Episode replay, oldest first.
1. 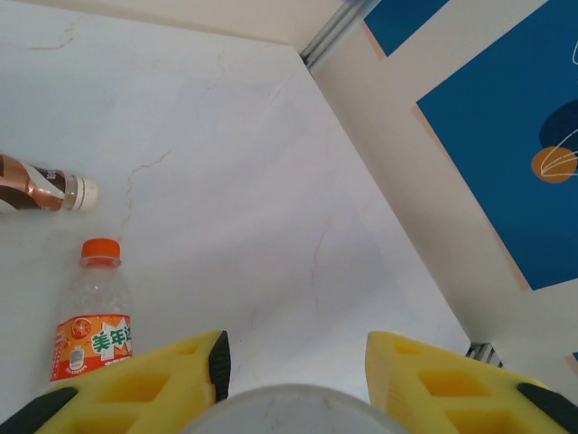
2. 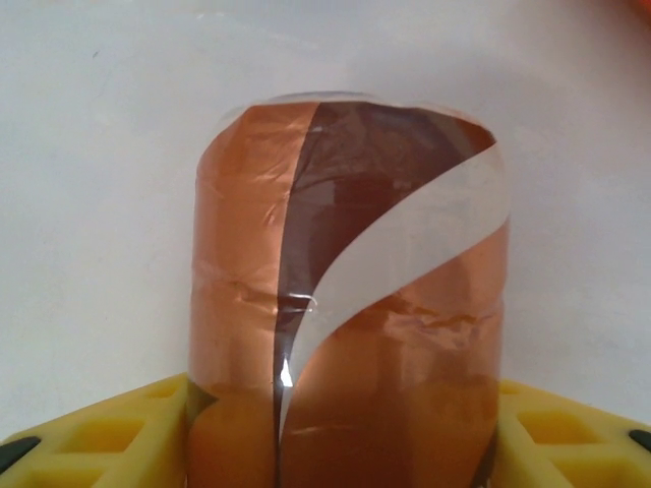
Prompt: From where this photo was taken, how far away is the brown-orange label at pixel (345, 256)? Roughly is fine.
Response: roughly 62 mm

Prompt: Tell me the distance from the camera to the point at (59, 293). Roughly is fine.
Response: roughly 115 mm

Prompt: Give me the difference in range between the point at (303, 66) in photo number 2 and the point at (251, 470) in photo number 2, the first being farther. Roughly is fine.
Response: roughly 64 mm

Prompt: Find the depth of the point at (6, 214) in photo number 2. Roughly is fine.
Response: roughly 118 mm

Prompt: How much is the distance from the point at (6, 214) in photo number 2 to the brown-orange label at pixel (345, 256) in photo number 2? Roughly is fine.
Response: roughly 114 mm

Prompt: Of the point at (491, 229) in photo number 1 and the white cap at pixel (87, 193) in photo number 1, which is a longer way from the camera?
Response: the point at (491, 229) in photo number 1

